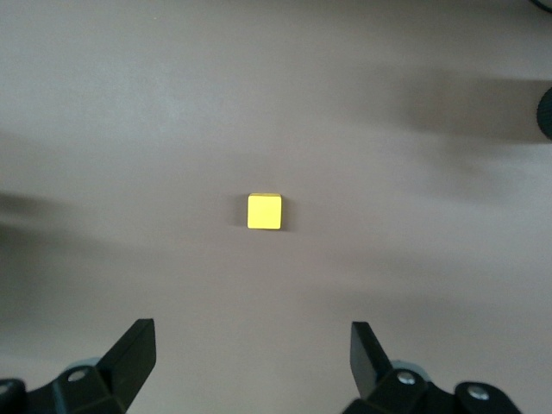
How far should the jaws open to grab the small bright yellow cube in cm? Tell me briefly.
The small bright yellow cube: about 4.9 cm.
